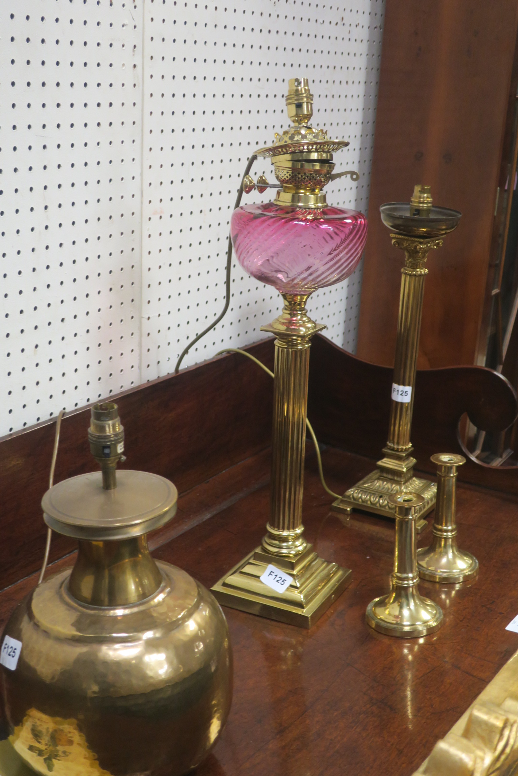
How long is the brass vase lamp at [293, 268] physically? Round it. Answer in a sentence.
End to end, the brass vase lamp at [293, 268] spans about 0.6 meters.
Give the true size of the brass candlestick at [414, 273] along its longest axis. Round it. Answer in a sentence.
The length of the brass candlestick at [414, 273] is about 0.5 meters.
Identify the one closer to the camera: the cranberry glass bowl or the brass candlestick at [414, 273]. Answer in a sentence.
The nearer to the camera, of the cranberry glass bowl and the brass candlestick at [414, 273], is the cranberry glass bowl.
distance from camera to the white electrical cable at [50, 486]? Round it. Answer in a sentence.
Measured from the camera, the white electrical cable at [50, 486] is 1.5 meters away.
